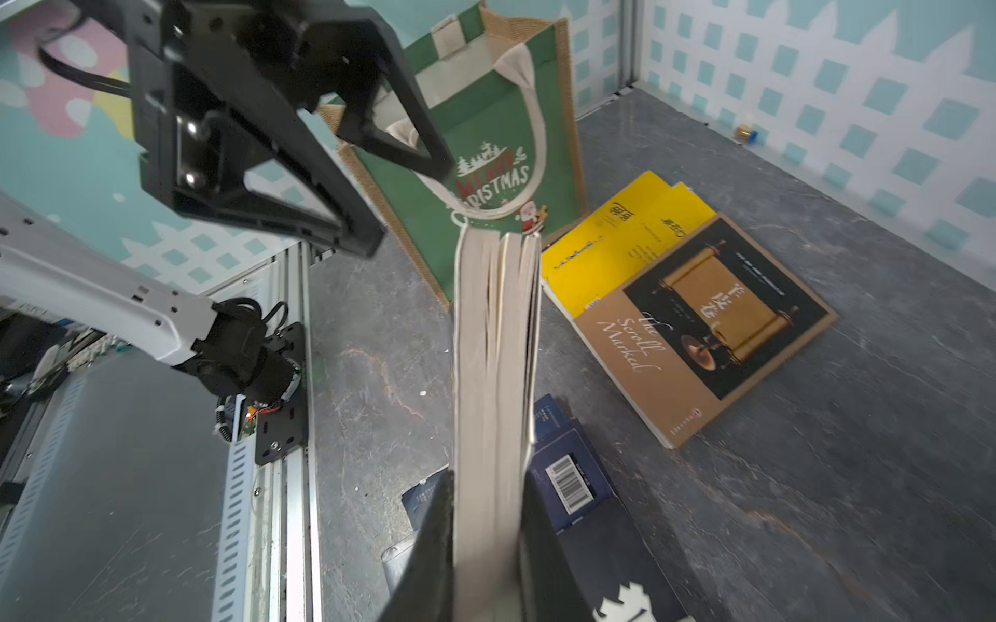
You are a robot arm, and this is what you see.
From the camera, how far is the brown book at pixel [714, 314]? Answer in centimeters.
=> 35.8 cm
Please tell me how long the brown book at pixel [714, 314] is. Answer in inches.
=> 8.3 in
